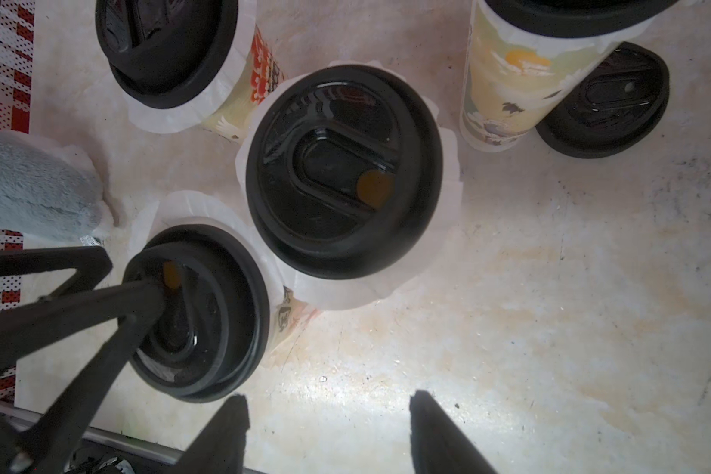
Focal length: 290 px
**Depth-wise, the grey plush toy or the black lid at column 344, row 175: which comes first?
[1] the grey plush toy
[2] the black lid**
[2] the black lid

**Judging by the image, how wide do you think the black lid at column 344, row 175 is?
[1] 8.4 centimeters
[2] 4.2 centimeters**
[1] 8.4 centimeters

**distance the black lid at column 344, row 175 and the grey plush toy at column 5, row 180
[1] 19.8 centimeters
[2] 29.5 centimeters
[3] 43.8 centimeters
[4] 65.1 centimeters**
[3] 43.8 centimeters

